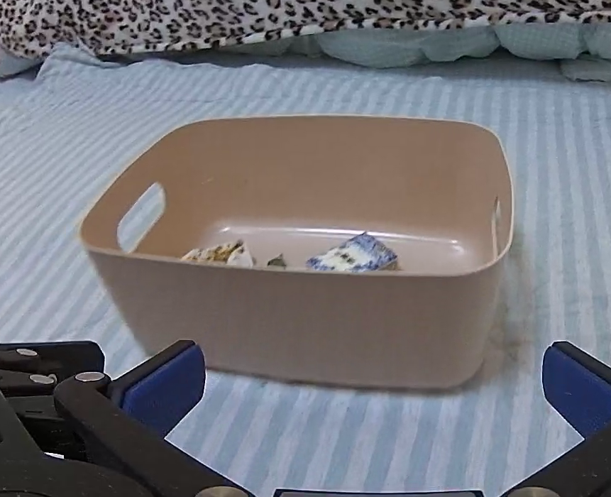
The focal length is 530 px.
Question: closer to camera: pixel (178, 265) or pixel (157, 250)?
A: pixel (157, 250)
B: pixel (178, 265)
Answer: B

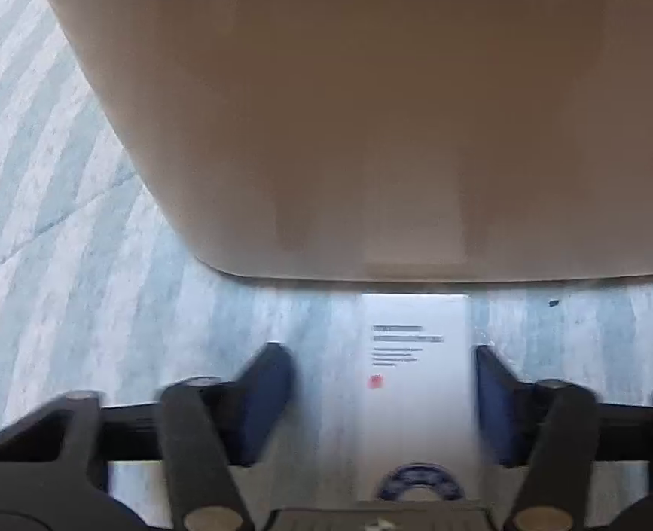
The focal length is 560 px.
Question: closer to camera: pixel (32, 467) or pixel (404, 444)?
A: pixel (404, 444)
B: pixel (32, 467)
Answer: B

